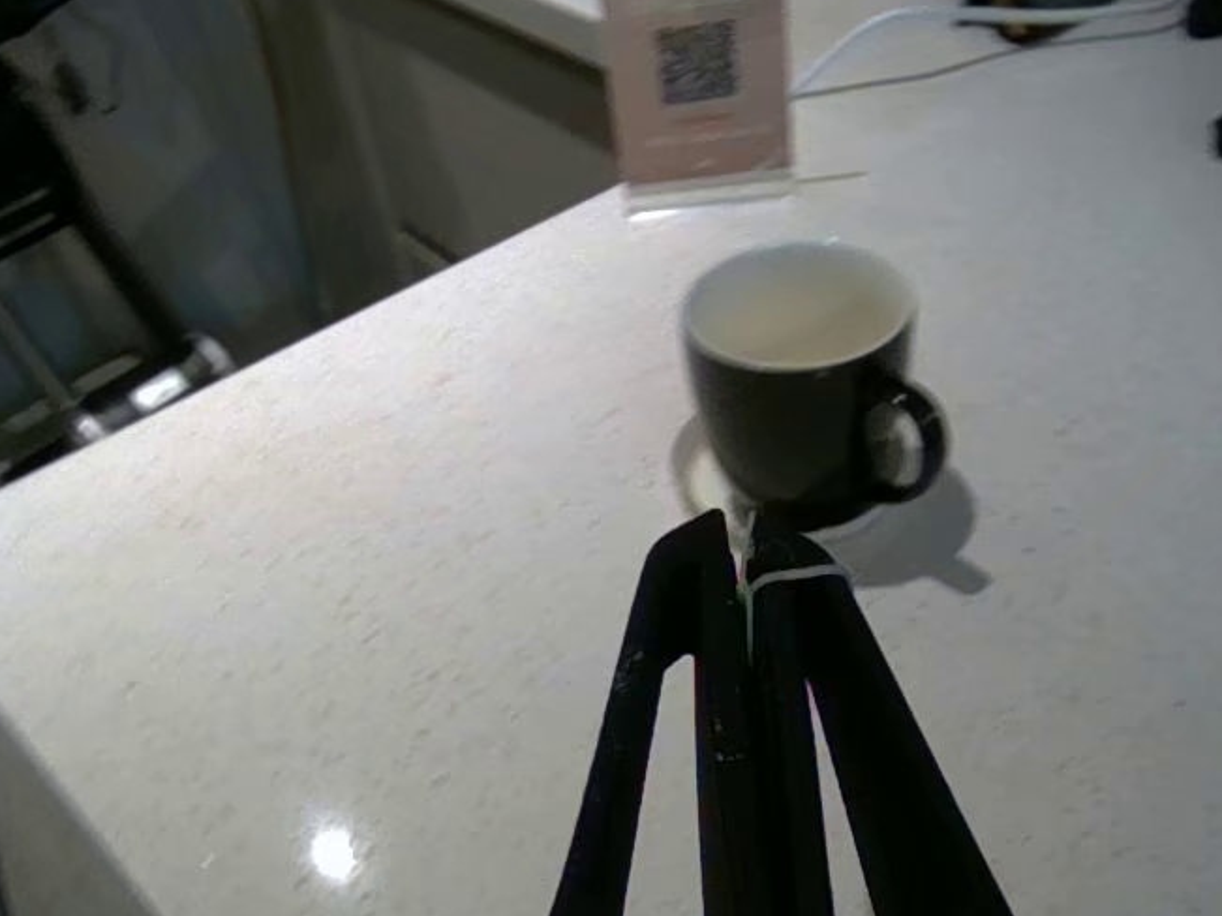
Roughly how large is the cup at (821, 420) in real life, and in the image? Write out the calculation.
Actual size ≈ 11.7 cm
Edges: (781, 244), (844, 520)
Size in pixels = √((844 − 781)² + (520 − 244)²) = 283 px
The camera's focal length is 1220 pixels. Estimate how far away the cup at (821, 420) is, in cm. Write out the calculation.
Distance from the camera = focal length × actual size / size in pixels = 1220 × 11.7 / 283 = 50.4 cm
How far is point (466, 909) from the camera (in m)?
0.423
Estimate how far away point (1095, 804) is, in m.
0.421
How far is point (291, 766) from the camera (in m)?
0.472
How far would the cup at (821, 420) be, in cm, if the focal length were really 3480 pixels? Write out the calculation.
Distance from the camera = focal length × actual size / size in pixels = 3480 × 11.7 / 283 = 143.9 cm
